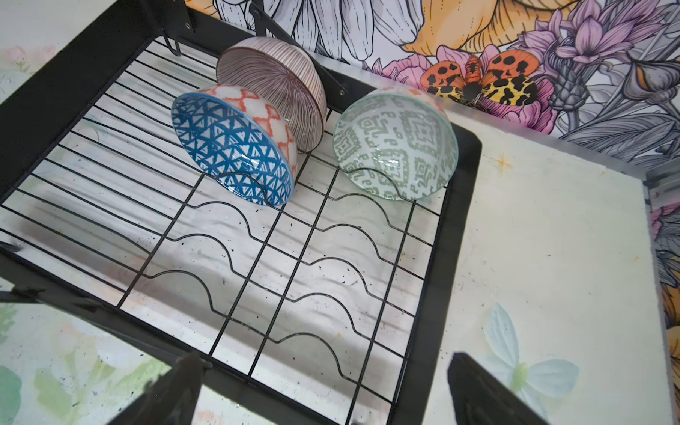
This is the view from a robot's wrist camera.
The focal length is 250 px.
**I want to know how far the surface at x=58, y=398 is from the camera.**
The depth at the surface at x=58, y=398 is 19.5 centimeters.

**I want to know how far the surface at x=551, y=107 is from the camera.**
The depth at the surface at x=551, y=107 is 37.5 centimeters.

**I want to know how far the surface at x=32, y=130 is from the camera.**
The depth at the surface at x=32, y=130 is 22.4 centimeters.

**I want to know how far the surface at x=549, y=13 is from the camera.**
The depth at the surface at x=549, y=13 is 28.9 centimeters.

